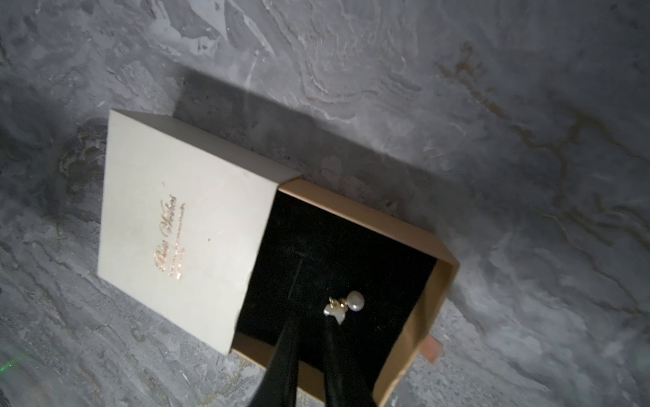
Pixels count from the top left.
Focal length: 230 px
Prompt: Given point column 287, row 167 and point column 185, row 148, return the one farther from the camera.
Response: Point column 287, row 167.

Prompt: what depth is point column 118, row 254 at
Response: About 4.7 inches.

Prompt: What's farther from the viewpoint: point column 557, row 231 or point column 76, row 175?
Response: Point column 76, row 175.

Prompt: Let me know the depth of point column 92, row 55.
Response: About 5.4 inches.

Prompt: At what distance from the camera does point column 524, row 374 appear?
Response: About 4.9 inches.

